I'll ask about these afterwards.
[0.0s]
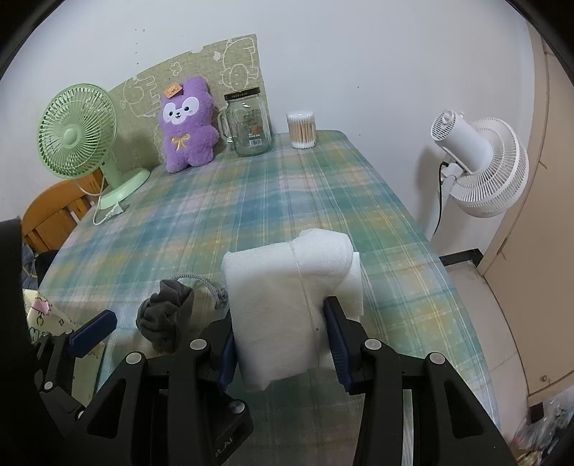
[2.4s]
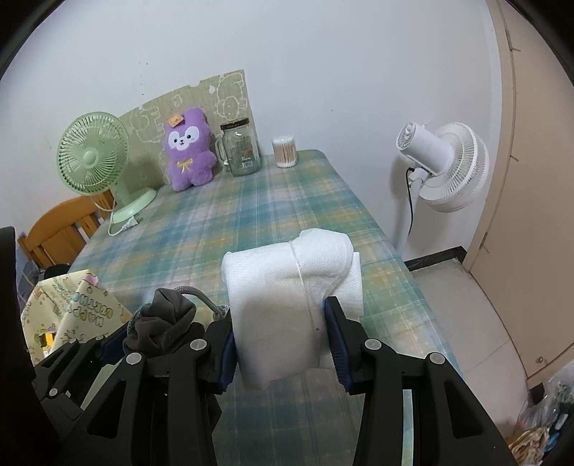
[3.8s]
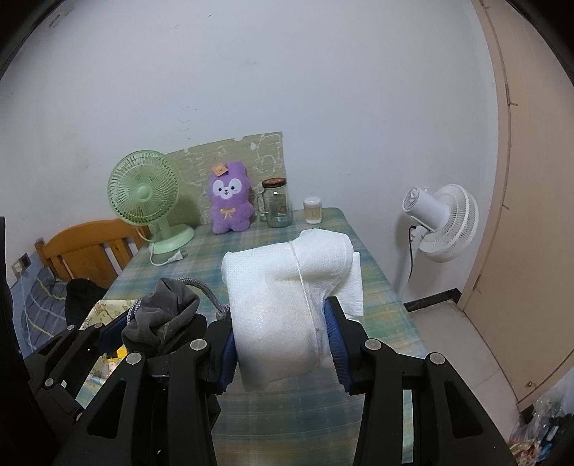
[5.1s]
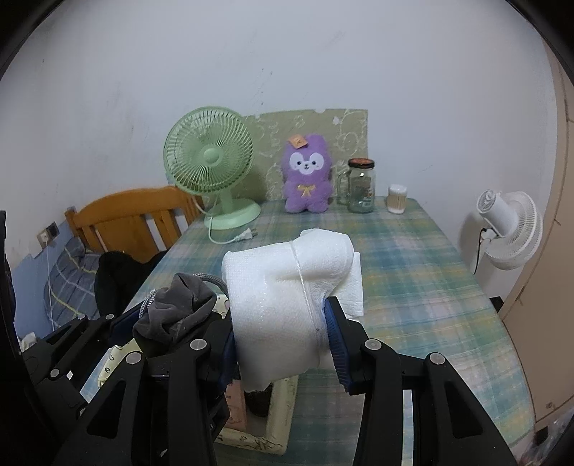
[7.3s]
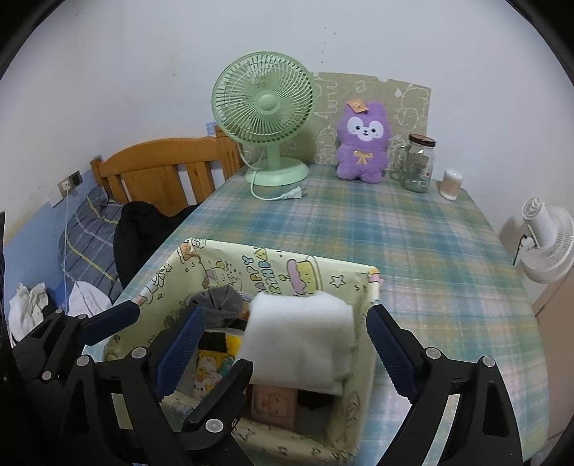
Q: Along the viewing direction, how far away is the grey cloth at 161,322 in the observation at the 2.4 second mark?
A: about 10.1 centimeters
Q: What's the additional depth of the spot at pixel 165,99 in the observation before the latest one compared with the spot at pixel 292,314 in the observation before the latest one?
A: about 42.8 centimeters
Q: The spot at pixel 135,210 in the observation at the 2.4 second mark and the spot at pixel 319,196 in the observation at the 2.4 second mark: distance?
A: about 49.1 centimeters
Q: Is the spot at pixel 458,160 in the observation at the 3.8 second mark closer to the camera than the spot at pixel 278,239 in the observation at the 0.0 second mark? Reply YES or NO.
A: NO
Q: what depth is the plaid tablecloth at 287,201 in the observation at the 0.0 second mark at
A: about 28.3 centimeters
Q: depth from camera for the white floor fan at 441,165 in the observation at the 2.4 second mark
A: about 46.2 centimeters
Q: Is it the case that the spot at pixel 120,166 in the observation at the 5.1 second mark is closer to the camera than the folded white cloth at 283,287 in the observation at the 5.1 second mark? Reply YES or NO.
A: NO
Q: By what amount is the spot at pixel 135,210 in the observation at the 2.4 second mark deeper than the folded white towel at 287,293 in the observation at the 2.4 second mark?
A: about 41.2 centimeters
